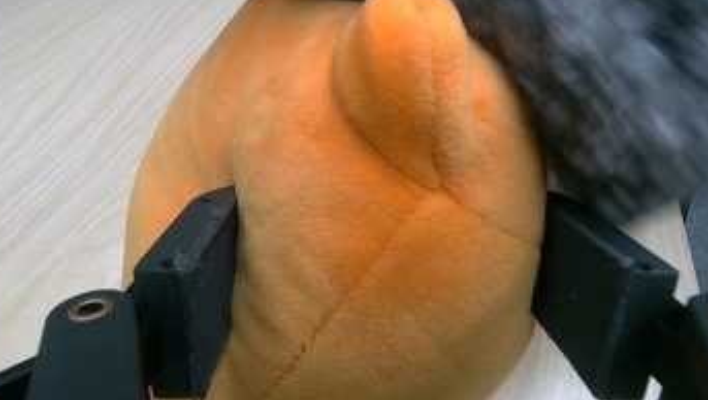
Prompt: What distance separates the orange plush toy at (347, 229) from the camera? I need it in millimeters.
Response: 73

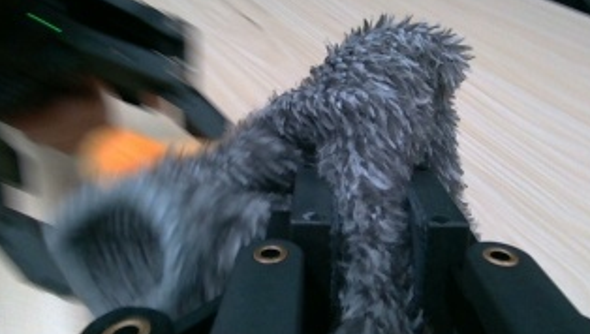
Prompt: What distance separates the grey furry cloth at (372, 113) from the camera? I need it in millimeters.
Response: 86

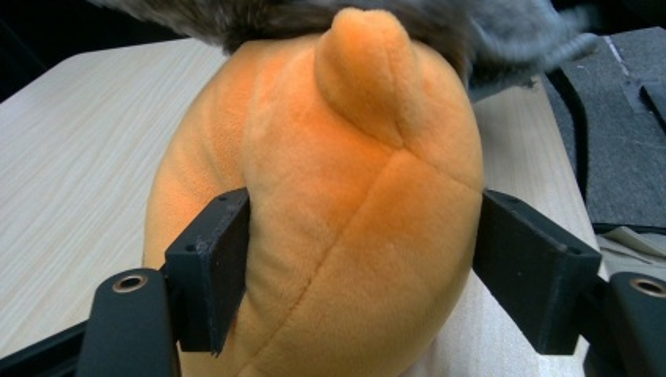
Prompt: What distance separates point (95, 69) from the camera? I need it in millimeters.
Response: 440

